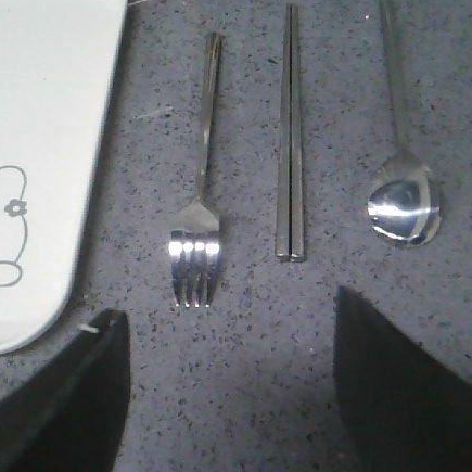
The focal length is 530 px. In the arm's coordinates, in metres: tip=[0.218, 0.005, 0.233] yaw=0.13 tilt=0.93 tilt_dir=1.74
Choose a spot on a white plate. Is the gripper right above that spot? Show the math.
White plate: pixel (0, 54)
Where the gripper would land: (258, 441)
Error right in the picture ≈ -0.153 m
Error up in the picture ≈ 0.230 m
Picture right, in the arm's axes = (cos(yaw), sin(yaw)) = (cos(0.13), sin(0.13)) = (0.992, 0.130)
Picture up, in the arm's axes = (-sin(yaw), cos(yaw)) = (-0.130, 0.992)
Move = error right × picture right + error up × picture up = -0.153 × (0.992, 0.130) + 0.230 × (-0.130, 0.992) = (-0.182, 0.208) m
Goal = tip + move = (0.218, 0.005) + (-0.182, 0.208) = (0.036, 0.213) m
Distance to move = √((-0.182)² + 0.208²) = 0.276 m
Lined up (within 0.02 m)? 0.276 ≥ 0.02, so no
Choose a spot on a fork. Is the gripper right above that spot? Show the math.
Fork: pixel (195, 243)
Where the gripper would land: (258, 441)
Error right in the picture ≈ -0.026 m
Error up in the picture ≈ 0.091 m
Picture right, in the arm's axes = (cos(yaw), sin(yaw)) = (cos(0.13), sin(0.13)) = (0.992, 0.130)
Picture up, in the arm's axes = (-sin(yaw), cos(yaw)) = (-0.130, 0.992)
Move = error right × picture right + error up × picture up = -0.026 × (0.992, 0.130) + 0.091 × (-0.130, 0.992) = (-0.038, 0.087) m
Goal = tip + move = (0.218, 0.005) + (-0.038, 0.087) = (0.180, 0.092) m
Distance to move = √((-0.038)² + 0.087²) = 0.095 m
Lined up (within 0.02 m)? 0.095 ≥ 0.02, so no
